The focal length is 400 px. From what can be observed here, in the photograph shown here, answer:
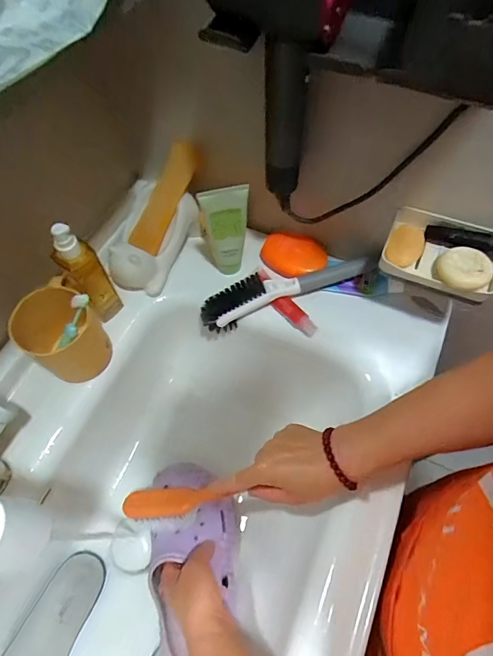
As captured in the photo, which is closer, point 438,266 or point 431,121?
point 431,121

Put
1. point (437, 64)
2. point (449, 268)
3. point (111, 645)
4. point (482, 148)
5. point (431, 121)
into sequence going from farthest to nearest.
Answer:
point (111, 645) > point (449, 268) > point (431, 121) > point (482, 148) > point (437, 64)

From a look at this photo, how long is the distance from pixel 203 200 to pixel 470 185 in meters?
0.277

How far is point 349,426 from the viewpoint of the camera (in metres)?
0.418

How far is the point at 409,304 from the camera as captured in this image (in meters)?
0.539

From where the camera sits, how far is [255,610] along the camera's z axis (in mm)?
474

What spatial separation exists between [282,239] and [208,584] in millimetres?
429

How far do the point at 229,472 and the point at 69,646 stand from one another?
28.6 centimetres

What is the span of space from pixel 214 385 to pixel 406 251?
319 mm

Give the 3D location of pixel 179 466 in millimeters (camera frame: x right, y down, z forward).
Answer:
(-92, 191, 545)

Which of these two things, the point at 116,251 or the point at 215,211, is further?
the point at 116,251

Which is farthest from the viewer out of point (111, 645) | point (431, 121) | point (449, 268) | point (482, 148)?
point (111, 645)

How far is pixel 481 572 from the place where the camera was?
0.702 feet

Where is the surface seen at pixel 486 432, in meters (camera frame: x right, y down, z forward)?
(0.207, 0.091, 0.343)

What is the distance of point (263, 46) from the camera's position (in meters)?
0.327

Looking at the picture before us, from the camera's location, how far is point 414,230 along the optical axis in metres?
0.472

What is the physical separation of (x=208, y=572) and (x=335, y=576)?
0.507ft

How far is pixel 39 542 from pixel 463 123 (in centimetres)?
66.2

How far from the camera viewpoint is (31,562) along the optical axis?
513 millimetres

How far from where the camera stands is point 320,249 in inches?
21.72

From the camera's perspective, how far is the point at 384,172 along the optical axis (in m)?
0.473

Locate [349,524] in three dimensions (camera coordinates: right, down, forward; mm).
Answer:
(128, 245, 495)

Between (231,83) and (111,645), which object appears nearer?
(231,83)
